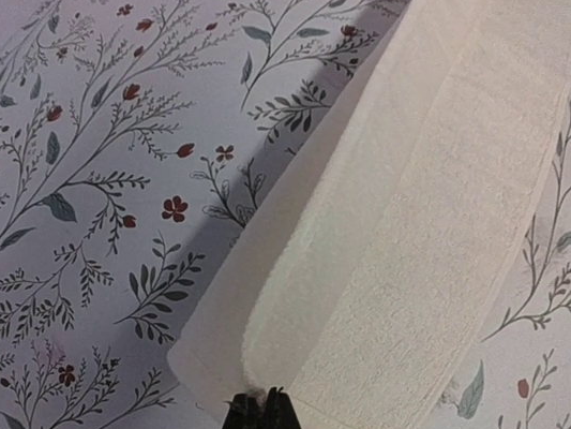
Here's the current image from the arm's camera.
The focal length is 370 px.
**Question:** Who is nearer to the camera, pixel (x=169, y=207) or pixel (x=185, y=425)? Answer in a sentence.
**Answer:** When pixel (x=169, y=207) and pixel (x=185, y=425) are compared by distance to the camera, the closer is pixel (x=185, y=425).

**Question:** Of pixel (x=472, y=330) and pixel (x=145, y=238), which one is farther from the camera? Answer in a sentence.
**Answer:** Of the two, pixel (x=145, y=238) and pixel (x=472, y=330), the farther is pixel (x=145, y=238).

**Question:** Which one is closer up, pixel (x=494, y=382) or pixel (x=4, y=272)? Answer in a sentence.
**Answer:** In the depth comparison of pixel (x=494, y=382) and pixel (x=4, y=272), the closer one is pixel (x=494, y=382).

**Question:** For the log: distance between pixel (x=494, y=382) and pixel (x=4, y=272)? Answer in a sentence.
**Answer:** The distance from pixel (x=494, y=382) to pixel (x=4, y=272) is 328 millimetres.

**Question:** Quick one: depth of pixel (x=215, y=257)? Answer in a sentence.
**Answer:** The camera sees pixel (x=215, y=257) at a depth of 199 millimetres.

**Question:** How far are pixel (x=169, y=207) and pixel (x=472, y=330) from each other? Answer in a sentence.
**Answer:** In the real scene, pixel (x=169, y=207) and pixel (x=472, y=330) are separated by 187 millimetres, point to point.

